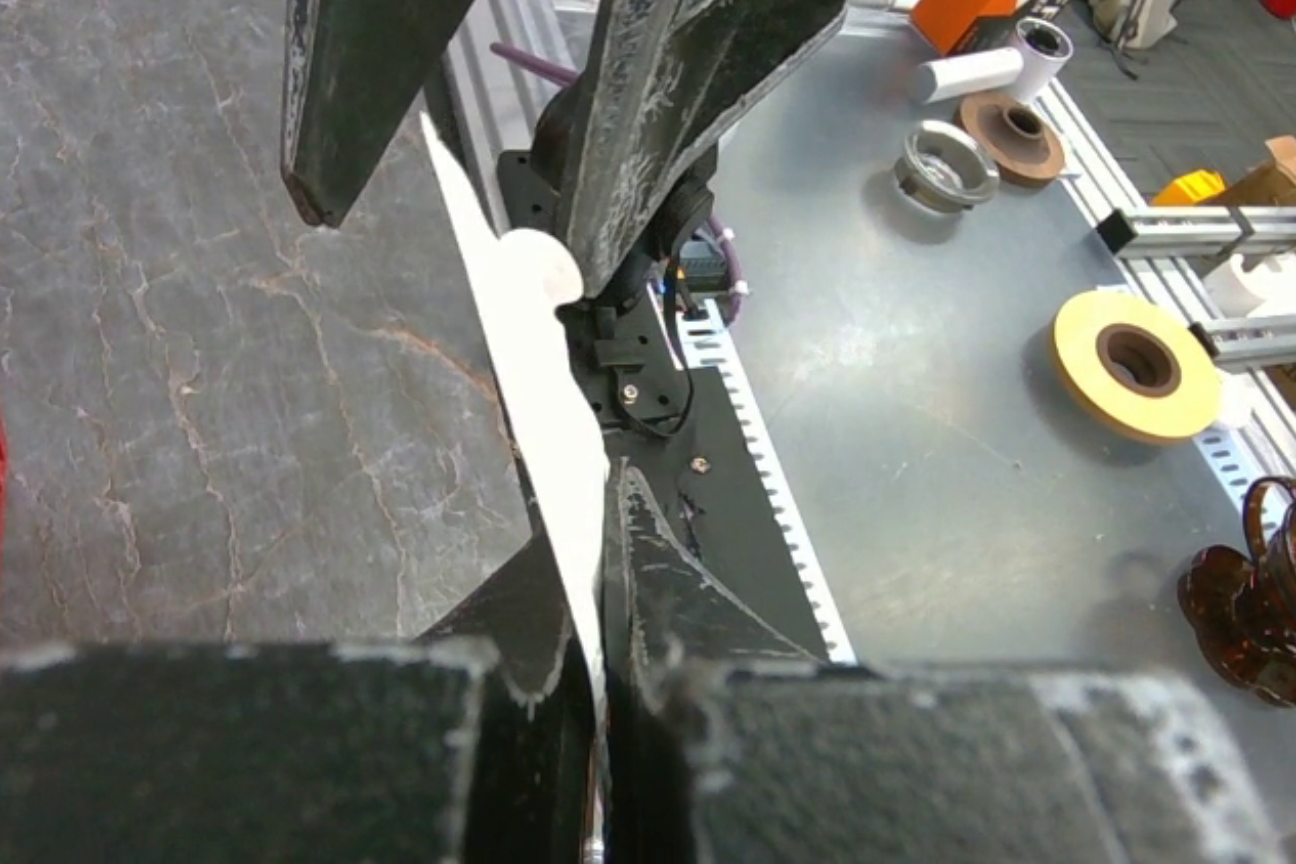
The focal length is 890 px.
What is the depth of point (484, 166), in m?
0.560
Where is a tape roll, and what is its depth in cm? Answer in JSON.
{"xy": [1135, 367], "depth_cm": 62.0}
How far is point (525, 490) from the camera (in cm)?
45.3
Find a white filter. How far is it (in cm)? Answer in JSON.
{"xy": [1039, 39], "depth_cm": 76.6}
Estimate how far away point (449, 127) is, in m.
0.574
